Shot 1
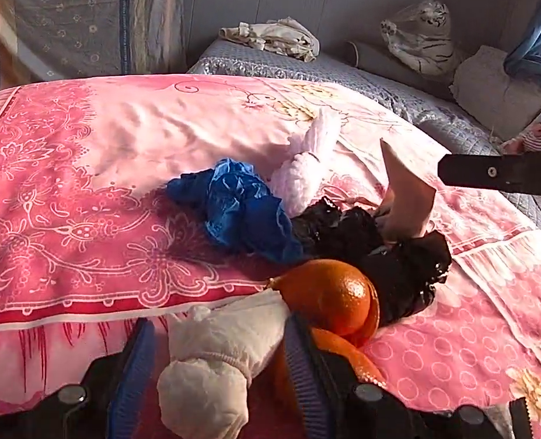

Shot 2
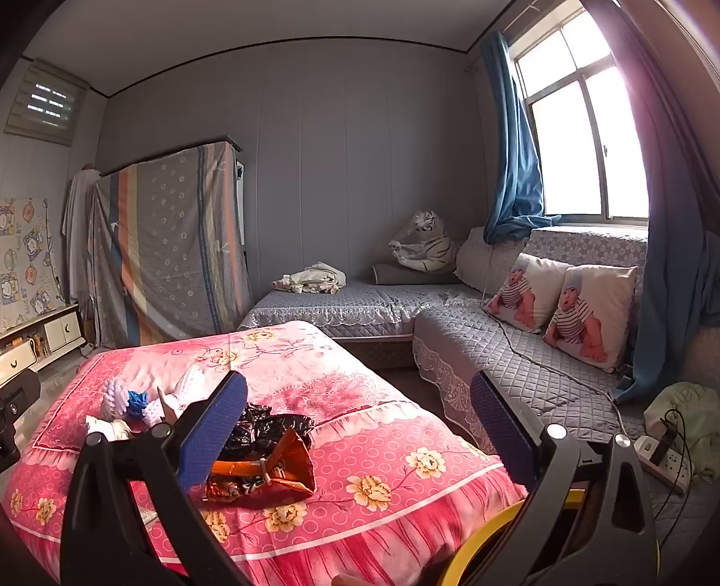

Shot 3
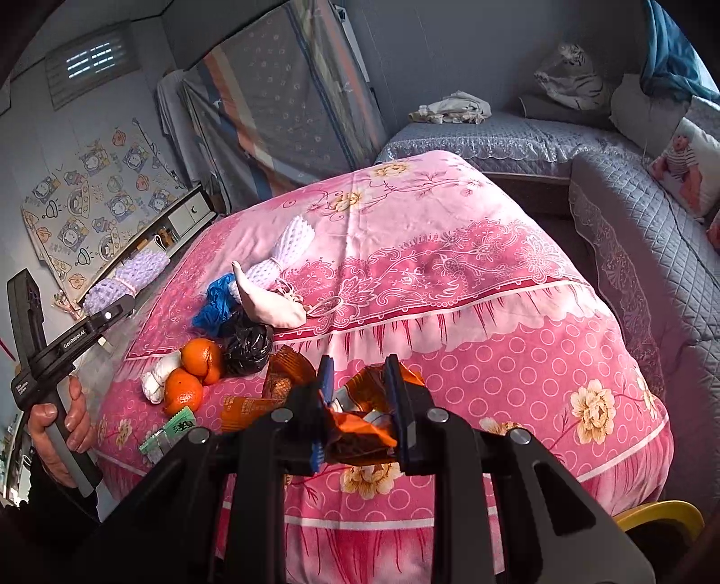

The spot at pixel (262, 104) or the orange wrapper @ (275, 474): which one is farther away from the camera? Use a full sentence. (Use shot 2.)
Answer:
Between the spot at pixel (262, 104) and the orange wrapper @ (275, 474), the one lying at greater depth is the spot at pixel (262, 104).
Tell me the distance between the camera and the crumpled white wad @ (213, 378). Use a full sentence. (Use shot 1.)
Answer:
Seen from the camera, the crumpled white wad @ (213, 378) lies at a depth of 0.130 meters.
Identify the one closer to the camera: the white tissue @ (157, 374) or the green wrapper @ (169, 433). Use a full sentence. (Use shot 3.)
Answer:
In the comparison between the white tissue @ (157, 374) and the green wrapper @ (169, 433), the closer to the camera is the green wrapper.
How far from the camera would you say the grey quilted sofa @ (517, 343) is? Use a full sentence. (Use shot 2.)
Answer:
The camera is separated from the grey quilted sofa @ (517, 343) by 0.944 meters.
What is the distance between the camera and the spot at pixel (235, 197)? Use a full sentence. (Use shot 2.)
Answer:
The spot at pixel (235, 197) lies at roughly 1.885 meters from the camera.
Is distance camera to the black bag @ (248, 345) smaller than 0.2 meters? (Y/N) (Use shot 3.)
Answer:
N
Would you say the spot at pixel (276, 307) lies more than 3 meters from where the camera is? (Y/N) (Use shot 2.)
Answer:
N
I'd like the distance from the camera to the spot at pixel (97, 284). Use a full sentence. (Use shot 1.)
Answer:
From where the picture was taken, the spot at pixel (97, 284) is about 0.189 meters away.
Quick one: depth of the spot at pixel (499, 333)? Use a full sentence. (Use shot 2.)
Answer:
Judging by eye, the spot at pixel (499, 333) is 1.044 meters from the camera.
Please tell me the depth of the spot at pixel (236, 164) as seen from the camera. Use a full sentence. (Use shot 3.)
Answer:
The camera sees the spot at pixel (236, 164) at a depth of 2.154 meters.
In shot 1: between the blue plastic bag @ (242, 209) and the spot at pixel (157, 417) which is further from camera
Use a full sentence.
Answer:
Checking the blue plastic bag @ (242, 209) against the spot at pixel (157, 417), the farther from the camera turns out to be the blue plastic bag @ (242, 209).
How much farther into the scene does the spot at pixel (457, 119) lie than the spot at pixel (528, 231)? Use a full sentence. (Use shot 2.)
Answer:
The spot at pixel (457, 119) sits deeper in the scene than the spot at pixel (528, 231), by 0.761 meters.
